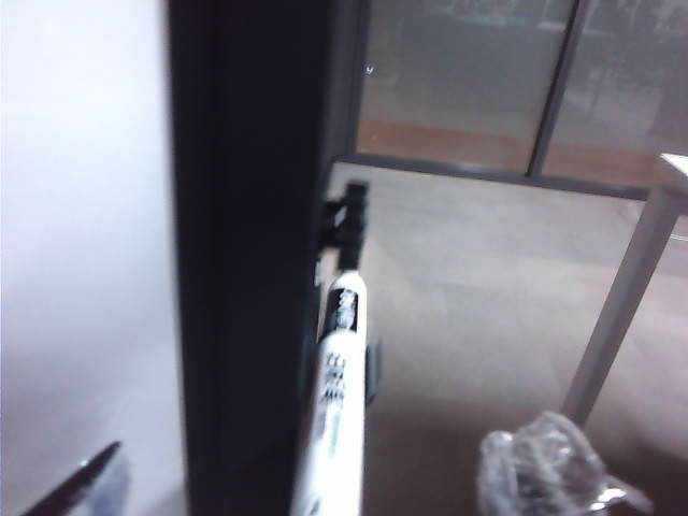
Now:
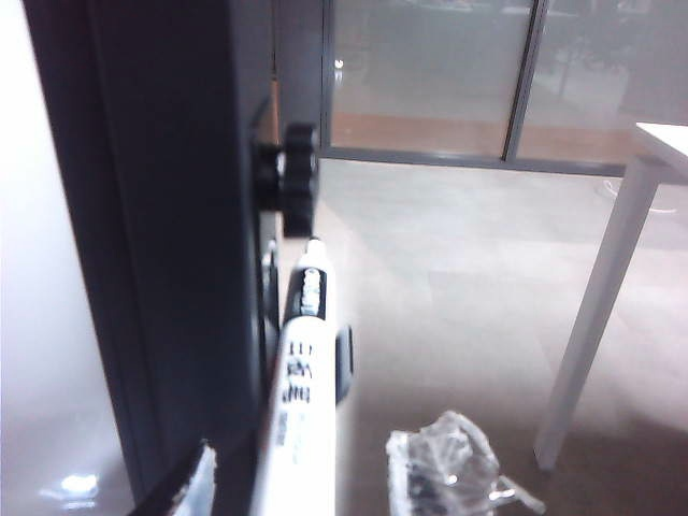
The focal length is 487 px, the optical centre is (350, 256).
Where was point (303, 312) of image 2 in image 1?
[338, 328]
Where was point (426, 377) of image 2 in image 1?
[435, 388]
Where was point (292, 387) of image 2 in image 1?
[328, 393]
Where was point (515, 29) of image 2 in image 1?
[549, 45]
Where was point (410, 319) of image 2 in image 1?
[423, 329]
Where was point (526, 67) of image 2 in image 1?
[557, 85]
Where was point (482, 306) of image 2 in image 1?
[496, 322]
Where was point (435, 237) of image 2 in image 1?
[454, 248]
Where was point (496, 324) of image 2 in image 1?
[509, 340]
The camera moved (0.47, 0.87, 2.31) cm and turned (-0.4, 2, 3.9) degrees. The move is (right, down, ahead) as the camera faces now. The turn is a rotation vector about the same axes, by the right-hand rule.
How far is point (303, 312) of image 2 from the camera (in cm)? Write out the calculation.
In image 1: (338, 328)
Lens distortion: small
With the camera's turn undone = (338, 328) rotated by (0.4, -2, -3.9) degrees = (326, 326)
Parallax in x = 326 − 303 = 23 px
Pixels from centre = 326 − 350 = -24 px
Depth = (focal length × move right − pixels from centre × move ahead) / parallax = (487 × 0.47 − (-24) × 2.31) / 23 = (228.89 − (-55.44)) / 23 = 284.33 / 23 = 12.4 cm
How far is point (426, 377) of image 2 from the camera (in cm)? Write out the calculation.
In image 1: (435, 388)
Lens distortion: small
With the camera's turn undone = (435, 388) rotated by (0.4, -2, -3.9) degrees = (426, 378)
Parallax in y = 378 − 377 = 1 px, too small to triangulate
Depth by eye ≈ 126.1 cm
